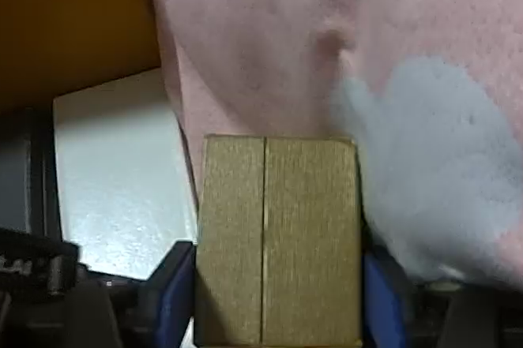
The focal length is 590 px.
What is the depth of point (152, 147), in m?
0.244
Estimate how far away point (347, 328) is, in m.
0.115
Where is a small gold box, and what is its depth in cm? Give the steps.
Position in the image: (280, 207)
Opposite edges: (199, 242), (360, 246)
Size in pixels = sqrt((360 - 199)**2 + (246 - 242)**2) = 161 px
Physical size ~ 3.4 cm
Distance from the camera = focal length * physical size / size in pixels = 590 * 3.4 / 161 = 12.5 cm
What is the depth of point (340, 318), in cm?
11.6
